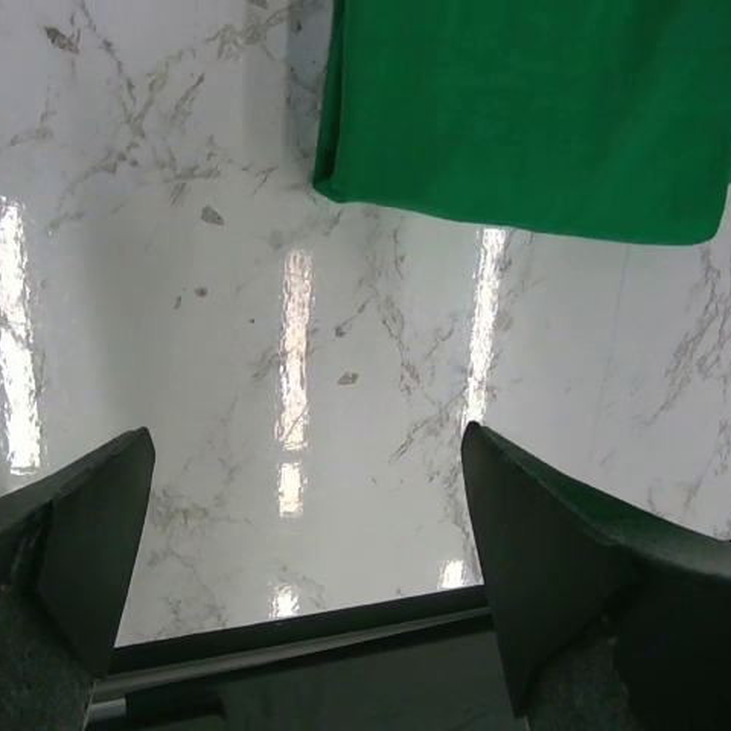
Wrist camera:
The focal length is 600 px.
Identify whether the green cloth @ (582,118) is left or right of the gripper in the image.
=> right
how far do I still have to push forward to be even with the green cloth
Round it.
=> 0.19 m
